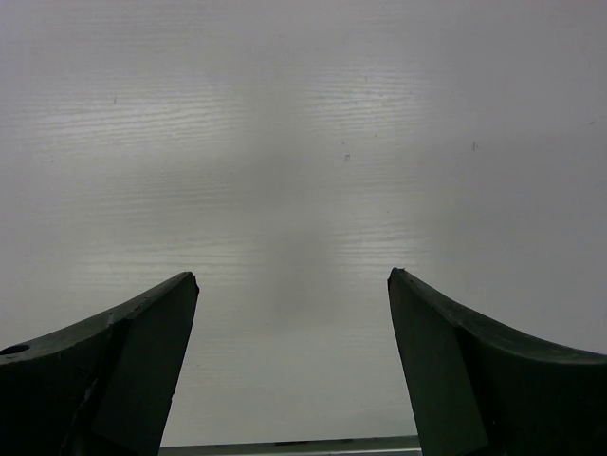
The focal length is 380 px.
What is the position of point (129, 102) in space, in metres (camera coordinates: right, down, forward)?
(-0.121, -0.088, 0.255)

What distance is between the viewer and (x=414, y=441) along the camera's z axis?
0.321 meters

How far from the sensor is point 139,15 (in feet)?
0.800

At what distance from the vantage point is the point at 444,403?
93 mm

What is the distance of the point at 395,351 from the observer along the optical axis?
30.1cm

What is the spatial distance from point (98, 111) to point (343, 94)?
0.170 metres

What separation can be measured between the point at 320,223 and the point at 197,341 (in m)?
0.135

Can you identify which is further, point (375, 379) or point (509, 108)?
point (375, 379)

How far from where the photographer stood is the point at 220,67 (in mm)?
252

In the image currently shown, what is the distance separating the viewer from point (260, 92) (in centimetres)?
25.7

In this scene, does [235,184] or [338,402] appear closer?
[235,184]

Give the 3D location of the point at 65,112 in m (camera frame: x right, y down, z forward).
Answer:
(-0.165, -0.081, 0.255)

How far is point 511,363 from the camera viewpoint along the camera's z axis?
6.2 centimetres

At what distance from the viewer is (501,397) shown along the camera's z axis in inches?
2.59

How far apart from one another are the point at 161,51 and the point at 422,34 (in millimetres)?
176

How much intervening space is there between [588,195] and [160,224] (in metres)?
0.319

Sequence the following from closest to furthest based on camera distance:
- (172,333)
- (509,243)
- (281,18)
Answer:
(172,333) → (281,18) → (509,243)

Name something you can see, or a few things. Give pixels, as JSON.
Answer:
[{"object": "grey strip", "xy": [286, 446]}]
